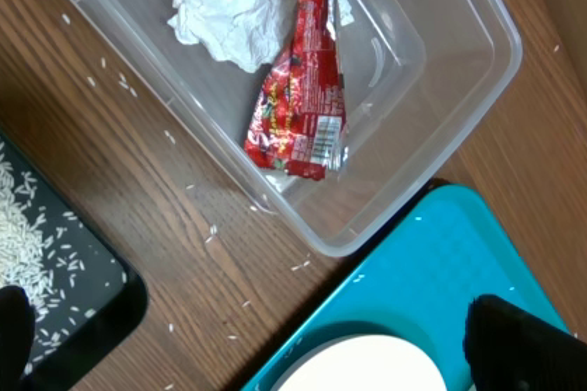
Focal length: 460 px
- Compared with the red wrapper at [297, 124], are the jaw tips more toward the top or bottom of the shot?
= bottom
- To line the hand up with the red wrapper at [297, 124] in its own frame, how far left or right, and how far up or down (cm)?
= right: 3.3, then down: 4.9
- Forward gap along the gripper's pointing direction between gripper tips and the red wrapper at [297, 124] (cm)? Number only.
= 22.0
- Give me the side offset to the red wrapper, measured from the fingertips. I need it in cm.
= right: 3.3
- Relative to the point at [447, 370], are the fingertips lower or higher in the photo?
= higher
